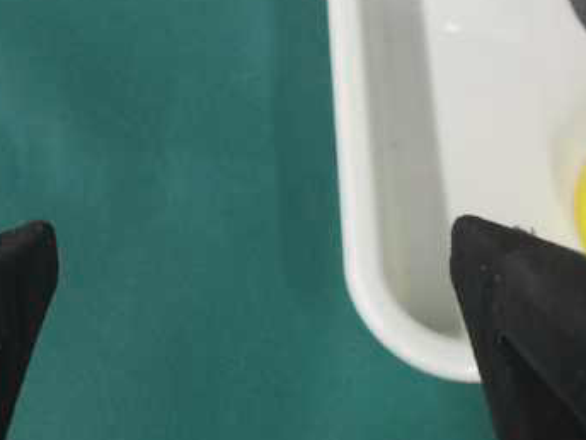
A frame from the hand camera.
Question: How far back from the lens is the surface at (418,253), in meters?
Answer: ~0.335 meters.

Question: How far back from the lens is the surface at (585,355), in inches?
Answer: ~4.1 inches.

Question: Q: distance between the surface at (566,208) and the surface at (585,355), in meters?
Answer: ~0.252 meters.

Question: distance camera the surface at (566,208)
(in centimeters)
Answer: ~34.9 centimeters.

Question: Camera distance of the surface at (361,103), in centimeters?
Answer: ~30.8 centimeters.

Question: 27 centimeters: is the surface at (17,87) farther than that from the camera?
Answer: Yes.

